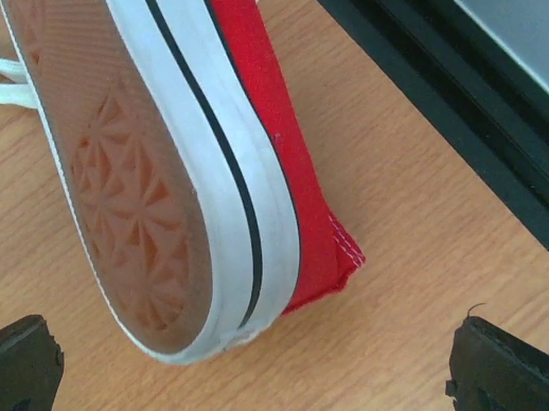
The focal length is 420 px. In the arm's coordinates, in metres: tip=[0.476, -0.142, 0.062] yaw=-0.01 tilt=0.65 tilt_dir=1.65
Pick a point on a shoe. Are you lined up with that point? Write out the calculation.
Shoe: pixel (210, 233)
Spot straight below the gripper: (252, 338)
Error right in the picture ≈ -0.007 m
Error up in the picture ≈ 0.023 m
Picture right, in the arm's axes = (cos(yaw), sin(yaw)) = (cos(-0.01), sin(-0.01)) = (1.000, -0.010)
Picture up, in the arm's axes = (-sin(yaw), cos(yaw)) = (0.010, 1.000)
Move = error right × picture right + error up × picture up = -0.007 × (1.000, -0.010) + 0.023 × (0.010, 1.000) = (-0.007, 0.023) m
New position = tip + move = (0.476, -0.142) + (-0.007, 0.023) = (0.469, -0.119) m
Distance to move = √((-0.007)² + 0.023²) = 0.024 m
Lined up (within 0.02 m)? 0.024 ≥ 0.02, so no
